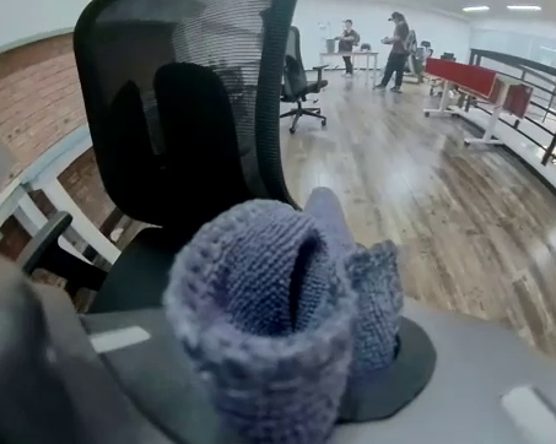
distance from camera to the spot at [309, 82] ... 151 cm
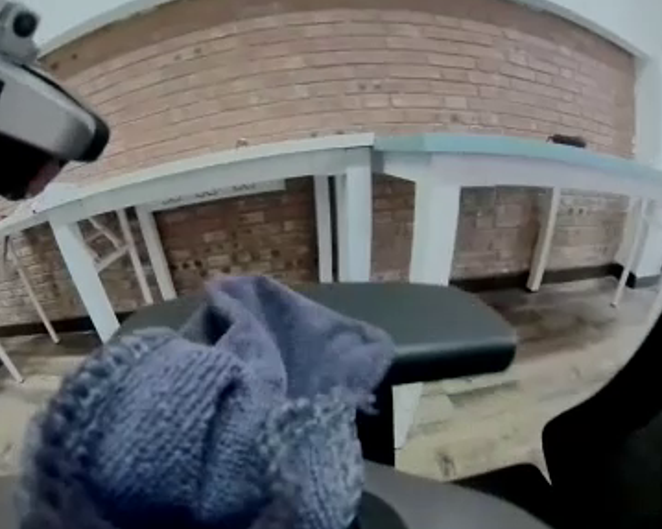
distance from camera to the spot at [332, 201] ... 115 cm
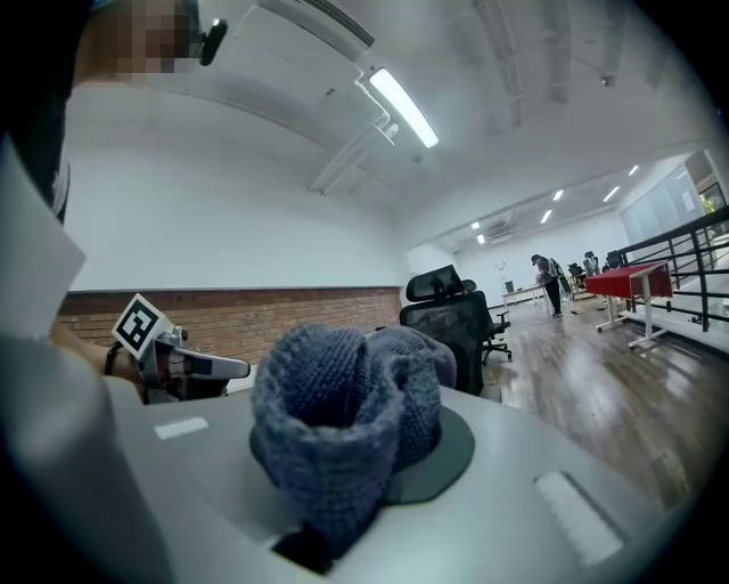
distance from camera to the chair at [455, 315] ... 86 cm
